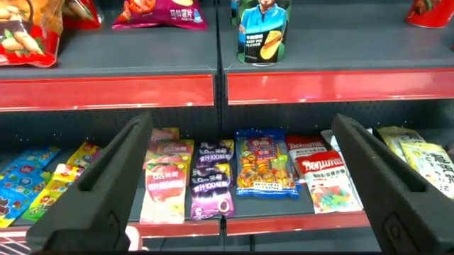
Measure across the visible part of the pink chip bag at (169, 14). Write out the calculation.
Actual span ≈ 14.7 cm
Opposite edges: (120, 14), (202, 14)
Span in the image = 202 − 120 = 82 px
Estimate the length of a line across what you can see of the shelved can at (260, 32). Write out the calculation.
Actual span ≈ 5.9 cm
Opposite edges: (238, 32), (286, 32)
Span in the image = 286 − 238 = 48 px
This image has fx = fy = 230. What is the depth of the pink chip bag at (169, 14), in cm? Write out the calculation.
Depth = focal length × actual span / span in the image = 230 × 14.7 / 82 = 41.2 cm
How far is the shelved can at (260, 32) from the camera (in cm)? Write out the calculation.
Depth = focal length × actual span / span in the image = 230 × 5.9 / 48 = 28.3 cm
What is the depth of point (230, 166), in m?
0.68
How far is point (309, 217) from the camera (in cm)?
59.0
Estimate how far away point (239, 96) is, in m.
0.30
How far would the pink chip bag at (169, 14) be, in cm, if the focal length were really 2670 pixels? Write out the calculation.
Depth = focal length × actual span / span in the image = 2670 × 14.7 / 82 = 478.6 cm
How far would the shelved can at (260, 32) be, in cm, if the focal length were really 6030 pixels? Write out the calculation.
Depth = focal length × actual span / span in the image = 6030 × 5.9 / 48 = 741.2 cm
